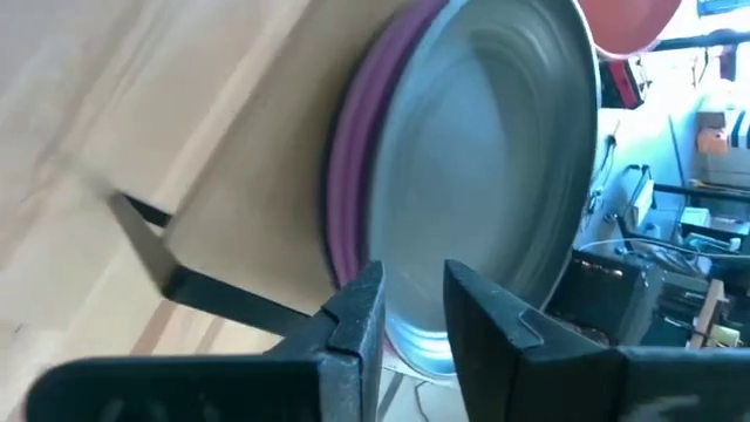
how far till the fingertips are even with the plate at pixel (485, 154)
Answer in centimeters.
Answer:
roughly 11.7cm
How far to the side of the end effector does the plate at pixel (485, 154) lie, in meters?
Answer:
right 0.048m
